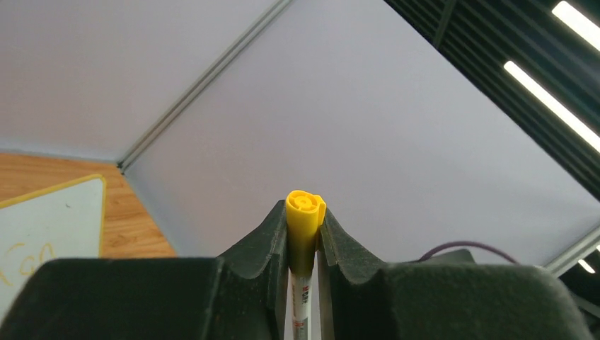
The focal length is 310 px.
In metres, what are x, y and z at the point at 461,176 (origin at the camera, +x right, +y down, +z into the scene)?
(0.398, 0.007, 0.774)

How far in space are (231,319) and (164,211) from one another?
1045mm

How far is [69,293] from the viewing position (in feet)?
0.106

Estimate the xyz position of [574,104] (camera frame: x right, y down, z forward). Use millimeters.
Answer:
(1741, -444, 1948)

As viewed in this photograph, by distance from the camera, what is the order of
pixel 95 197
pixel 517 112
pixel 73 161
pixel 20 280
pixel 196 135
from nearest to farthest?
1. pixel 20 280
2. pixel 95 197
3. pixel 73 161
4. pixel 196 135
5. pixel 517 112

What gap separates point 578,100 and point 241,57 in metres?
2.154

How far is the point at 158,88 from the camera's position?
2.852 ft

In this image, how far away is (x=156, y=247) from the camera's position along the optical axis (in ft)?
2.748

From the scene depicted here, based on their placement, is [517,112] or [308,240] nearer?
[308,240]

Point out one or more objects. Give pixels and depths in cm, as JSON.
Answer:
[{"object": "whiteboard", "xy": [56, 219], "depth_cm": 39.5}]

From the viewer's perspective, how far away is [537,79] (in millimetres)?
2072

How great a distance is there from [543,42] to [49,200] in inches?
95.24

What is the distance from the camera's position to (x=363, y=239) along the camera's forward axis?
32.52 inches

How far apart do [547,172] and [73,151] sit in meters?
1.222

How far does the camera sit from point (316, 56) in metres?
0.889

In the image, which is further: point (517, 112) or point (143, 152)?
point (517, 112)

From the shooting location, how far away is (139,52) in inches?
28.95

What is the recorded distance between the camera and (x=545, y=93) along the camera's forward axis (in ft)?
6.856
